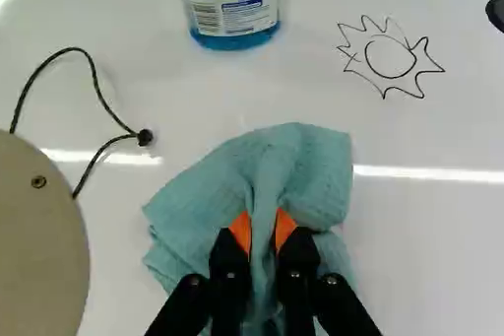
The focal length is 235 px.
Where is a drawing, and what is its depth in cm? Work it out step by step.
Pixel: (391, 57)
Edge pixels: (341, 23), (420, 78)
Size in pixels = sqrt((420 - 341)^2 + (78 - 23)^2) = 96 px
True size ≈ 12.3 cm
Distance = focal length * true size / size in pixels = 235 * 12.3 / 96 = 30.1 cm
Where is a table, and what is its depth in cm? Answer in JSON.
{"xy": [459, 280], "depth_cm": 20.1}
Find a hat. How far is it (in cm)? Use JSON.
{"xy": [40, 270], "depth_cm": 19.8}
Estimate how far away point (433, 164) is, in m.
0.24
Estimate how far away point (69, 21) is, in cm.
31.1
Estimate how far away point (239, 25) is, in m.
0.26
